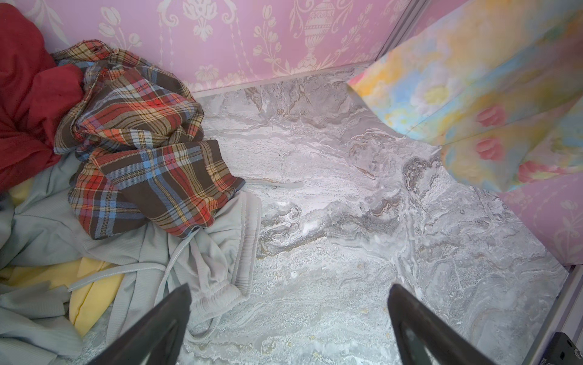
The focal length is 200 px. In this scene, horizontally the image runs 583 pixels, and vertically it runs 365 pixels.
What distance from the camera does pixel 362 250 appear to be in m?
0.38

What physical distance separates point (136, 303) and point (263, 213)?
20.2 cm

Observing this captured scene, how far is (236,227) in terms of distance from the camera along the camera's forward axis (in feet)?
1.08

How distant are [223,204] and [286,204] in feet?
0.38

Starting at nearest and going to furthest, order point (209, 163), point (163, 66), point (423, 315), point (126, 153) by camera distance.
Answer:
point (423, 315), point (126, 153), point (209, 163), point (163, 66)

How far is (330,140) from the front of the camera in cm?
48.3

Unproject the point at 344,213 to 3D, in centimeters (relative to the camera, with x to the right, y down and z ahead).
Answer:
(10.8, 6.4, 40.3)

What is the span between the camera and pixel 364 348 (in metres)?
0.31

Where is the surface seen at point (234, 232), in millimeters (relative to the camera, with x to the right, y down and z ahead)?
(-89, 80, 327)

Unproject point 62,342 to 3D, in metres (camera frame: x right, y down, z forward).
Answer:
(-0.239, 0.161, 0.215)

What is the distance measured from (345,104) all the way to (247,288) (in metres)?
0.47

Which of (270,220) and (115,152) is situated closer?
(115,152)

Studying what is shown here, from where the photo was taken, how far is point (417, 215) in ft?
1.45

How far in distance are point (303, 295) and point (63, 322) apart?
0.950 ft

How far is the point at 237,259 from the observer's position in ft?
1.03

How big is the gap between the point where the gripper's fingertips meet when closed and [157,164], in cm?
24.1

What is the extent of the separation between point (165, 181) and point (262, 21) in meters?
0.36

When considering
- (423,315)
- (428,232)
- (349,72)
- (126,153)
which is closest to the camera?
(423,315)

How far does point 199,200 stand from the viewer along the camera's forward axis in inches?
11.35

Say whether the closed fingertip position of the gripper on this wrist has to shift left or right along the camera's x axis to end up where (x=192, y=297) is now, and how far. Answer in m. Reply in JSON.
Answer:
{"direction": "left", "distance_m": 0.117}

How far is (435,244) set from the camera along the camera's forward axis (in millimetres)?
419

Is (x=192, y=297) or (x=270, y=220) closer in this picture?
(x=192, y=297)

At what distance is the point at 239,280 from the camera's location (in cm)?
29.7

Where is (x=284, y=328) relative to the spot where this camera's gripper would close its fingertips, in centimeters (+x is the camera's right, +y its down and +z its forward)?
(-0.7, 15.2, 20.3)

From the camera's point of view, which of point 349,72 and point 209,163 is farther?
point 349,72

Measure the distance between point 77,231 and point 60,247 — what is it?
2.7cm

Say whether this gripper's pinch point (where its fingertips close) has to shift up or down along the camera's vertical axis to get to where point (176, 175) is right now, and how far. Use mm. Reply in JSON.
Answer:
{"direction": "up", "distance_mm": 55}
